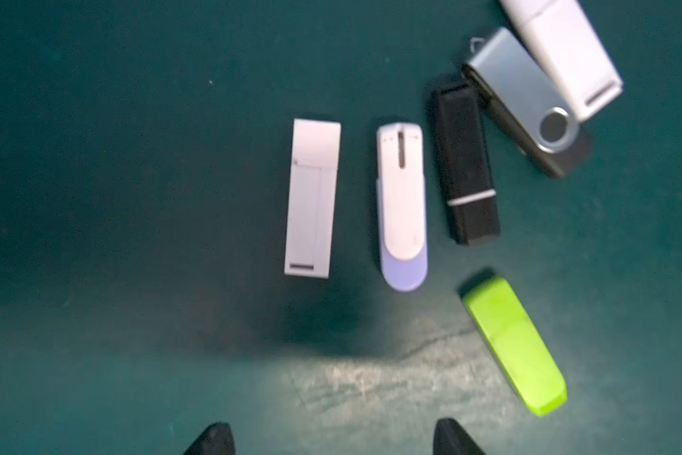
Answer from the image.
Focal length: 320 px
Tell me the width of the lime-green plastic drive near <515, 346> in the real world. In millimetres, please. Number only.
20
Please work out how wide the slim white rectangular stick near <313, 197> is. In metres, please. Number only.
0.018
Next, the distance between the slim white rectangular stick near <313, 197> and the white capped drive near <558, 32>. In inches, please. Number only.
4.2
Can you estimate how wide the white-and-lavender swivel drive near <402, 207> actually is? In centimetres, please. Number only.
1.9
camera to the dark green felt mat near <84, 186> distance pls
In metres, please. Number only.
0.131
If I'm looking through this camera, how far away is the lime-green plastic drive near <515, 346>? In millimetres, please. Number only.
131
